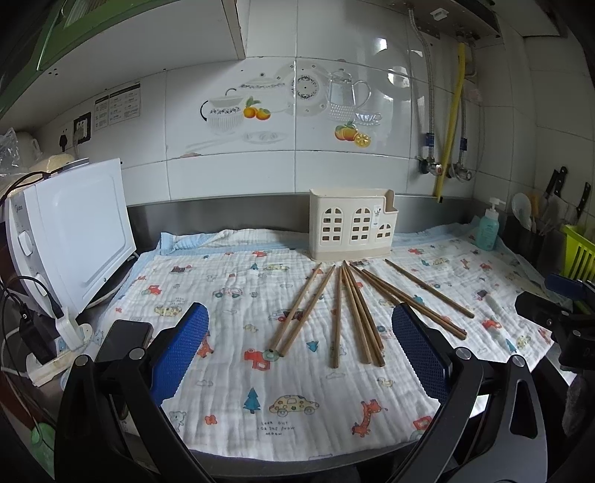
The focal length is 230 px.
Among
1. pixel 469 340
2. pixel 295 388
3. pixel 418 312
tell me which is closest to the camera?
pixel 295 388

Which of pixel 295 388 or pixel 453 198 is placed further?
pixel 453 198

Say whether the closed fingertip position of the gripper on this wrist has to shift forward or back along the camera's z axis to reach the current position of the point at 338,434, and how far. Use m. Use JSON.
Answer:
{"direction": "forward", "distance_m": 0.028}

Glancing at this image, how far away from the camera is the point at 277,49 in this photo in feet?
1.352

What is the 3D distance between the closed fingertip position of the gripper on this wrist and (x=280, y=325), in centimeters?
19.7

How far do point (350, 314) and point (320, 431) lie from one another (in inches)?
7.45

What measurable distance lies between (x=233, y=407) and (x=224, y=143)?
20.60 inches

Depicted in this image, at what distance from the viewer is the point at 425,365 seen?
0.070m

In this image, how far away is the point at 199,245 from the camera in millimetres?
520

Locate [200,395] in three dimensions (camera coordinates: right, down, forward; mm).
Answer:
(-109, 170, 191)

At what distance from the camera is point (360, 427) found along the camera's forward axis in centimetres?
16.5

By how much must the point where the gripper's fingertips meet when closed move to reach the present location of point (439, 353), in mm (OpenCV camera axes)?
(51, 6, -66)

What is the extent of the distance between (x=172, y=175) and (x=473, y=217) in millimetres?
943

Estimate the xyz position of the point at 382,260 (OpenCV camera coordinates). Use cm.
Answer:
(18.1, 4.4, 48.3)

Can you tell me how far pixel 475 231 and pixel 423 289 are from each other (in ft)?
1.424

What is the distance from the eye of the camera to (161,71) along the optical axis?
1.238 feet

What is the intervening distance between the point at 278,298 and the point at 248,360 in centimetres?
13.0

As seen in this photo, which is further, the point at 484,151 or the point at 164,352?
the point at 484,151

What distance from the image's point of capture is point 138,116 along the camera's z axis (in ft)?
1.363

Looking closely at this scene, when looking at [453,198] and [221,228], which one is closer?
[221,228]

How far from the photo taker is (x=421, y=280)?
1.301 feet

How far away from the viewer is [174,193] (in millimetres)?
519

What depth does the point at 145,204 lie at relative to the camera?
0.497 meters

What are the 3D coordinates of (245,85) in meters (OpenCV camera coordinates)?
(-0.130, -0.366, 0.443)

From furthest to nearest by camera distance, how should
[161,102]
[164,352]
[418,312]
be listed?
1. [161,102]
2. [418,312]
3. [164,352]

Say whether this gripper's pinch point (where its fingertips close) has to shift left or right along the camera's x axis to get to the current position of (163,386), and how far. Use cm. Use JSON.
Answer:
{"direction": "left", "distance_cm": 4.8}

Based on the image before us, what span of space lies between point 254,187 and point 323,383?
46.2 cm
